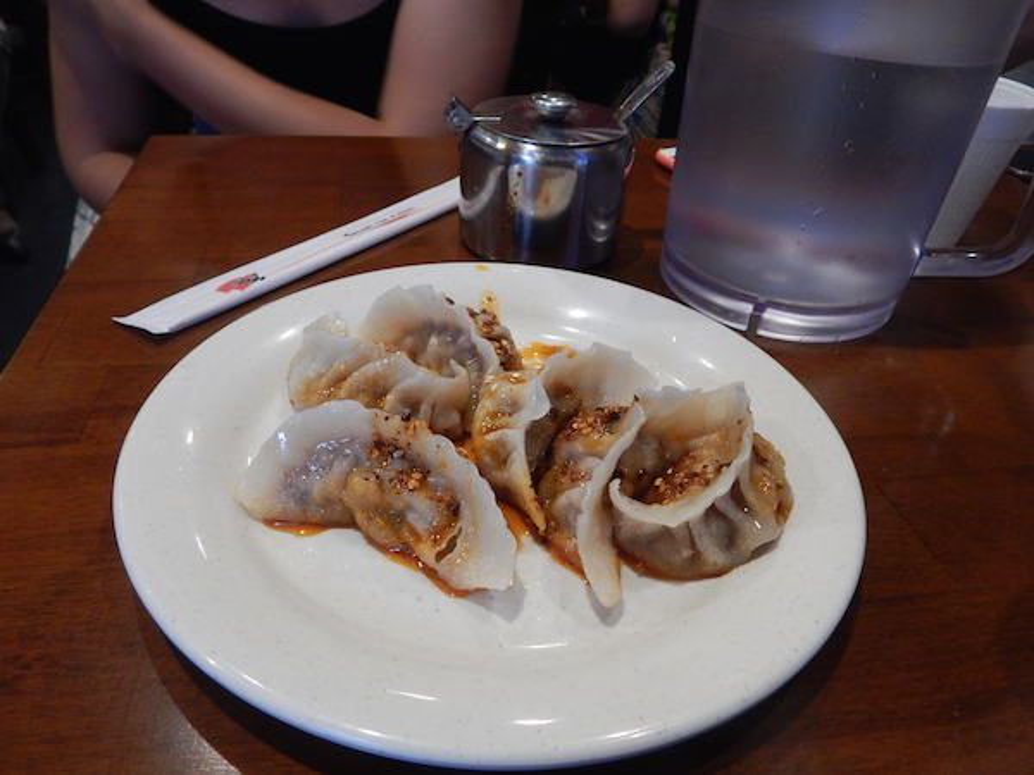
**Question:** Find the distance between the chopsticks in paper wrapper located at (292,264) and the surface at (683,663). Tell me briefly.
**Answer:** Just about 25.4 centimeters.

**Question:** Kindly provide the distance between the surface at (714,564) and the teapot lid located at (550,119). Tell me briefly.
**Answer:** Looks like 21.7 centimeters.

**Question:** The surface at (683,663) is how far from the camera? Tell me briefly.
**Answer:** About 22.5 centimeters from the camera.

